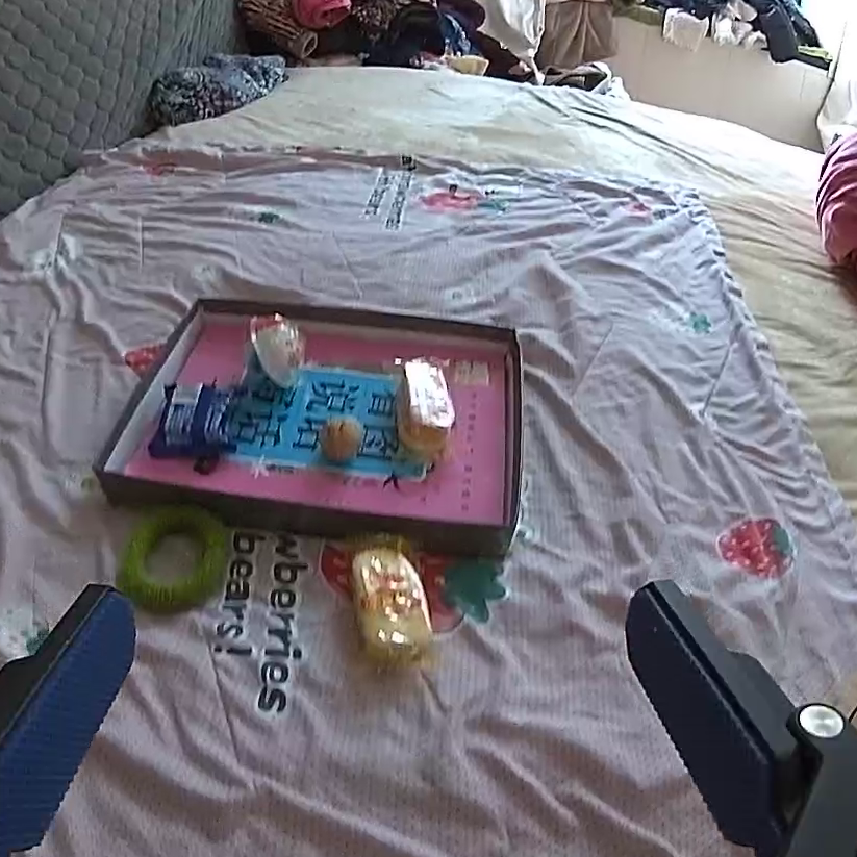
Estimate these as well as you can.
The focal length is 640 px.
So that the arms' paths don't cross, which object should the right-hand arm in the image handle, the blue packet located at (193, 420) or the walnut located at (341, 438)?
the walnut
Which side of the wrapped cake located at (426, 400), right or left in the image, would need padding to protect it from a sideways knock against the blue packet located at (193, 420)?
left
